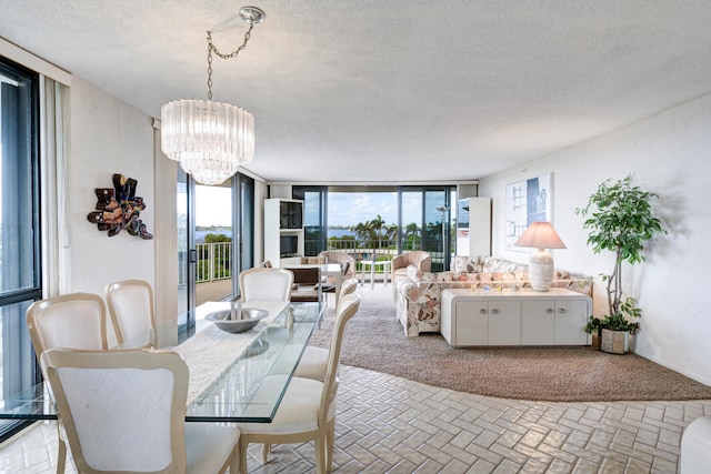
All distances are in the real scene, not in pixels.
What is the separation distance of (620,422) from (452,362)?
4.43 feet

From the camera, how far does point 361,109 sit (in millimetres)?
3311

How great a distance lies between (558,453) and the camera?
211 centimetres

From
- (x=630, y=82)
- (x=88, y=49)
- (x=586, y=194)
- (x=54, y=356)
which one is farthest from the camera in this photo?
(x=586, y=194)

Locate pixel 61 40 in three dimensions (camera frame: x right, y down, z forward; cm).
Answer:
(-170, -114, 211)

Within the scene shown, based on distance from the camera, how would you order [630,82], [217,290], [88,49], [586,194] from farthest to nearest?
[217,290] > [586,194] > [630,82] > [88,49]

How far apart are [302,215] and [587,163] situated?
561cm

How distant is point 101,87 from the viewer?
281 centimetres

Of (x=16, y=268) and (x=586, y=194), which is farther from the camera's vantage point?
(x=586, y=194)

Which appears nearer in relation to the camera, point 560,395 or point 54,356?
point 54,356

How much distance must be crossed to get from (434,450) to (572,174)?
3984 millimetres

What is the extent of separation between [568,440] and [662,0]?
2420mm

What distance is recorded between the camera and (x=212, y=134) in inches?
80.5

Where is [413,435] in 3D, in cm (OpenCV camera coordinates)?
(37, 126, 230)

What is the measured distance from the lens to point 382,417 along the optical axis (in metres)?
2.51

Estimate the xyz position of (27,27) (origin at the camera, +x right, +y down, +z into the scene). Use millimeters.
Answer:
(-1771, -1132, 1959)

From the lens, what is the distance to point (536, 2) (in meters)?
1.71

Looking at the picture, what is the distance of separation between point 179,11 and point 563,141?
4304 millimetres

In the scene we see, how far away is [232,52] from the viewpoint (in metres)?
2.22

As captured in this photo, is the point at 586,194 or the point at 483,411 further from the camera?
the point at 586,194

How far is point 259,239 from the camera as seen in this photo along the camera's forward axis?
7613mm

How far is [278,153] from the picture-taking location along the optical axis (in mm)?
5215

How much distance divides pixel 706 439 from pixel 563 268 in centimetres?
413
